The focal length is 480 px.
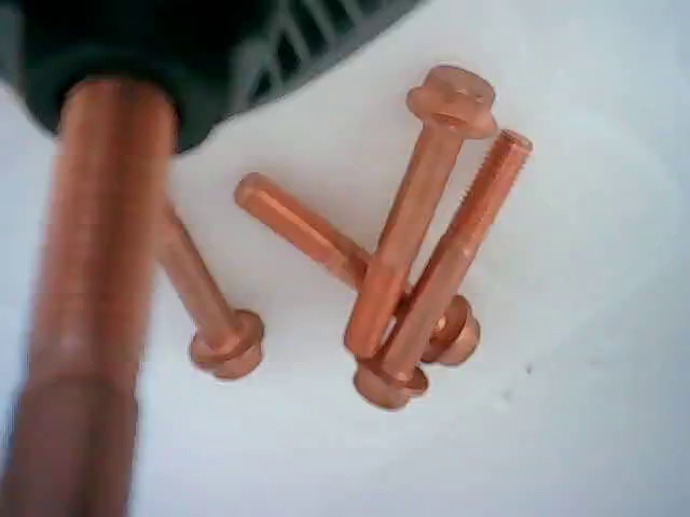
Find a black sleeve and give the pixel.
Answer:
[108, 75]

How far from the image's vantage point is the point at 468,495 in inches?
7.86

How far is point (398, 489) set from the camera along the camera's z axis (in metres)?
0.198
